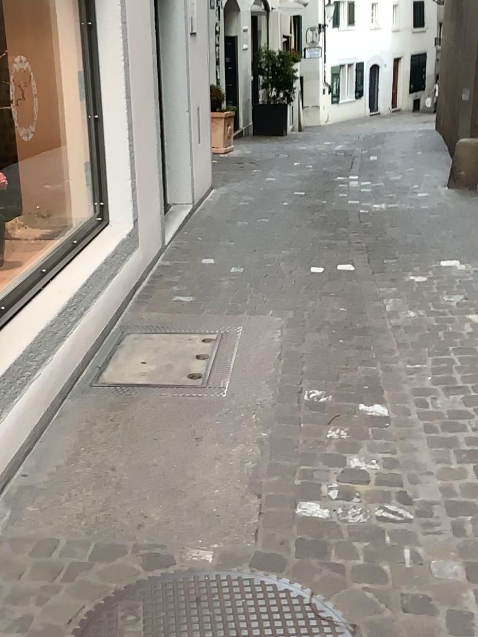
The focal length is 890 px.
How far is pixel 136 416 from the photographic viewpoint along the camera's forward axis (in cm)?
344

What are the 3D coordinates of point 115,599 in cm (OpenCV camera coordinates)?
(-32, 74, 235)

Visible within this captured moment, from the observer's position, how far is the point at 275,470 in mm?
3046

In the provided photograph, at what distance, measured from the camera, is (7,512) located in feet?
8.98

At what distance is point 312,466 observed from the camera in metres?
3.07

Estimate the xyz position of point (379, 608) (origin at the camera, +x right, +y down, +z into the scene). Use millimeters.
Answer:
(360, 745, 2341)

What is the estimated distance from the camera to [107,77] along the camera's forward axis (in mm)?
4745

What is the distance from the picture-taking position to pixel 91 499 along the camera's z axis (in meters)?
2.83

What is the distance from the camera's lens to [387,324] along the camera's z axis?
4450 millimetres

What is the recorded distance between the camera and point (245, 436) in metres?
3.29

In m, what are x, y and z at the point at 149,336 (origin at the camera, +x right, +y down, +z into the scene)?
(-0.43, 0.09, 4.28)

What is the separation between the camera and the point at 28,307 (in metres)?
3.46

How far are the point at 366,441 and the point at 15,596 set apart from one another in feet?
4.62
